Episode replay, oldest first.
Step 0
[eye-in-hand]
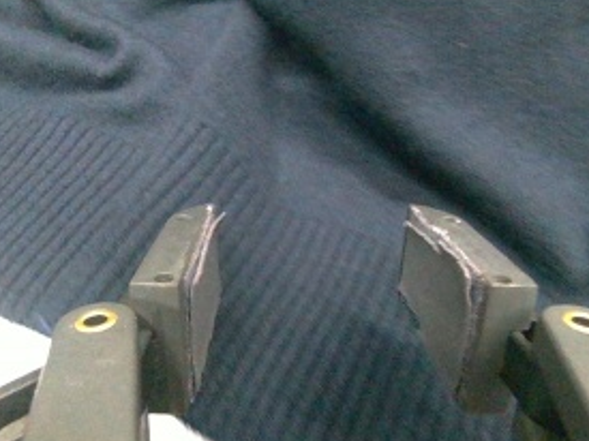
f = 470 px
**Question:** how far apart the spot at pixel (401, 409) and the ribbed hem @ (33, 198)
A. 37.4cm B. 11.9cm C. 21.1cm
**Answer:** B.

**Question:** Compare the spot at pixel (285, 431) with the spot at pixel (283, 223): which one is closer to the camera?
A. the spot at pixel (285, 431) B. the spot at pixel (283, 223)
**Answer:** A.

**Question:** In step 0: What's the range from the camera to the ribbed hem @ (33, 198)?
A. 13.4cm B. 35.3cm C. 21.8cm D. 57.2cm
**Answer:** A.

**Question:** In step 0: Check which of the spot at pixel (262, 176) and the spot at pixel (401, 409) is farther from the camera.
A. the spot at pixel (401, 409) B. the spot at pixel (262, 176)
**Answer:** B.

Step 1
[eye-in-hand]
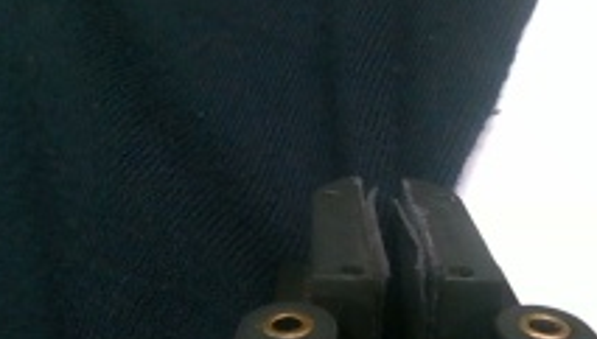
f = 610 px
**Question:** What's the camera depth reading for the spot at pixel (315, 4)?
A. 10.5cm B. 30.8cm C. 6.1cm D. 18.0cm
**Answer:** D.

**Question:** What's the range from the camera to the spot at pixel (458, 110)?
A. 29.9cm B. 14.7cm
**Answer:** B.

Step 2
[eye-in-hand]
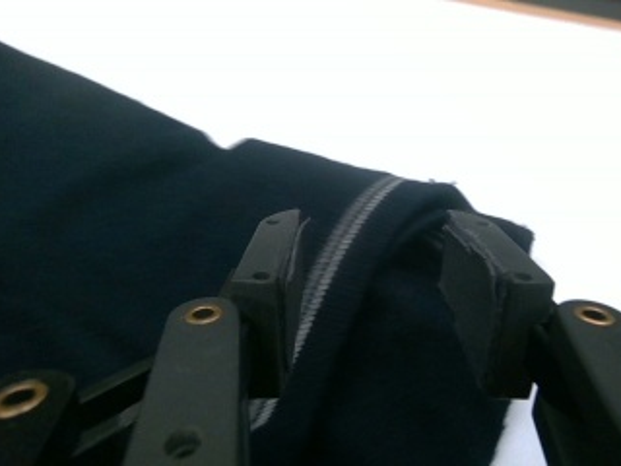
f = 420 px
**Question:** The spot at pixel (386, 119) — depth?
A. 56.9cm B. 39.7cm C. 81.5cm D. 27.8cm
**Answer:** D.

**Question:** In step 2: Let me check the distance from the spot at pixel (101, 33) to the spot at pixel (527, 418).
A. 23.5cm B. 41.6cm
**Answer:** B.

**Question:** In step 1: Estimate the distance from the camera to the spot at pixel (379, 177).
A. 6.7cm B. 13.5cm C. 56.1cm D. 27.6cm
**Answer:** B.

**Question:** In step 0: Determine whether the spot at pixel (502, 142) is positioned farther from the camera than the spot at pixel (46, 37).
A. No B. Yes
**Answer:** A.

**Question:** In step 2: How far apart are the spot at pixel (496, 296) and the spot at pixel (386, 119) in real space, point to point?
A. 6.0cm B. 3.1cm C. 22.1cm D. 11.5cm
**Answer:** C.

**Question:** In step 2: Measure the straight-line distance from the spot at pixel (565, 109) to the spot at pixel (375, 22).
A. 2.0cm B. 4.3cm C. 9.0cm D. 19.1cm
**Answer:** D.

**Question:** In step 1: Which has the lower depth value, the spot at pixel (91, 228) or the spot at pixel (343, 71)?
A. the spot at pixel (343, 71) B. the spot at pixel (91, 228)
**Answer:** B.

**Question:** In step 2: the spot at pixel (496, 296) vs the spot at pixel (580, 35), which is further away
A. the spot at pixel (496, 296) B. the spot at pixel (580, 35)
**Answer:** B.

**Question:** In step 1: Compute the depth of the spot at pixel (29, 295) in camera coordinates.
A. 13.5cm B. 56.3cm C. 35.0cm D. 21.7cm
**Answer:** A.

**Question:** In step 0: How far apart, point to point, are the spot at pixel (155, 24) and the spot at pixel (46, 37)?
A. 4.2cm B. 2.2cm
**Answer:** A.

